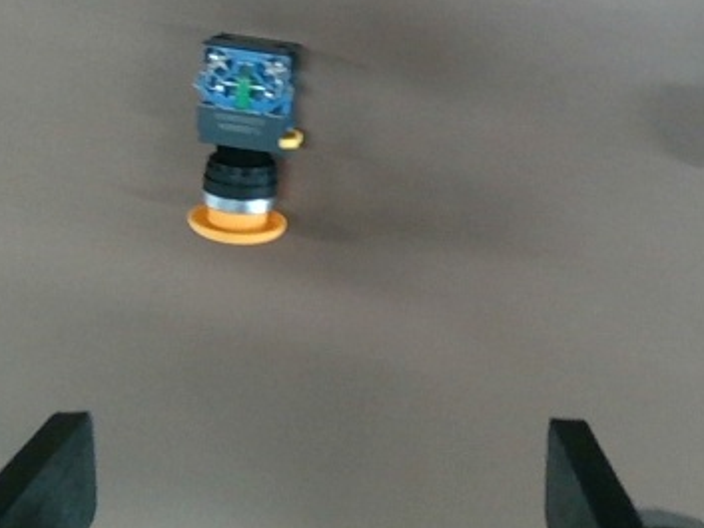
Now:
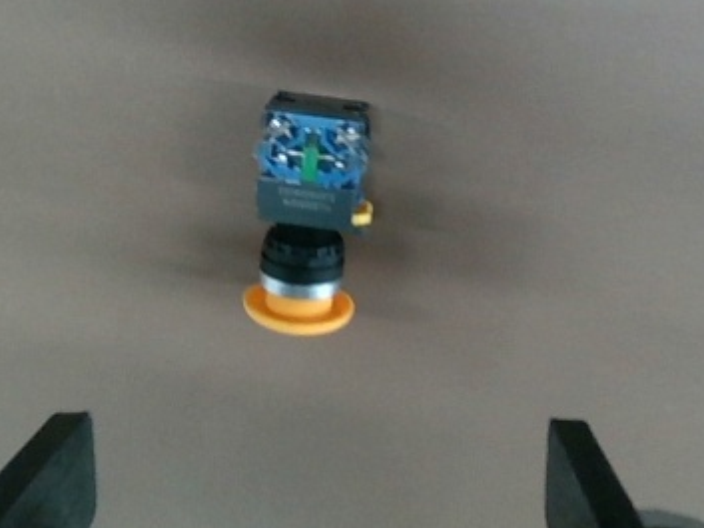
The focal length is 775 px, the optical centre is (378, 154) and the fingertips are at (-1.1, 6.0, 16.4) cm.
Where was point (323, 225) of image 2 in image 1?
[255, 147]
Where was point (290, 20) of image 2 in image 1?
out of view
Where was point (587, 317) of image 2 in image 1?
[495, 242]
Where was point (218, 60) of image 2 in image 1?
[168, 5]
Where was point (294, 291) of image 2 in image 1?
[231, 206]
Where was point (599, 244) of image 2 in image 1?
[504, 174]
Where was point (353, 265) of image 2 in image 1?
[285, 187]
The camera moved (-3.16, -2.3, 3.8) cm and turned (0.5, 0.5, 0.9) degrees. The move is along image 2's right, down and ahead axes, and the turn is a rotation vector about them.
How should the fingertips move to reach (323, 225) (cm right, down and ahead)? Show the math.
Same point in image 1: (255, 147)
Lens distortion: small
Without the rotation = (255, 147) rotated by (-0.5, -0.5, -0.9) degrees = (248, 156)
Shift in x = 248 - 323 = -75 px
Pixels from centre = 248 - 378 = -130 px
Depth = (focal length * move right - pixels from centre * move ahead) / shift = (775 * (-3.16) - (-130) * 3.8) / (-75) = (-2449 - (-494)) / (-75) = -1955 / (-75) = 26.1 cm
Right of the camera = (x - centre x) * depth / focal length = (323 - 378) * 26.1 / 775 = -1.9 cm
Down from the camera = (y - centre y) * depth / focal length = (225 - 154) * 26.1 / 775 = 2.4 cm
From the fingertips = (right, down, depth) - fingertips = (-1.9, 2.4, 26.1) - (-1.1, 6.0, 16.4) = (-0.8, -3.6, 9.7) cm
Between the fingers? no
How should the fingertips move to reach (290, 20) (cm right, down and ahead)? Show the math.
Same point in image 1: out of view, so can't triangulate
Depth ≈ 26.4 cm
Right of the camera = (x - centre x) * depth / focal length = (290 - 378) * 26.4 / 775 = -3.0 cm
Down from the camera = (y - centre y) * depth / focal length = (20 - 154) * 26.4 / 775 = -4.6 cm
From the fingertips = (right, down, depth) - fingertips = (-3.0, -4.6, 26.4) - (-1.1, 6.0, 16.4) = (-1.9, -10.6, 10.0) cm
Between the fingers? no
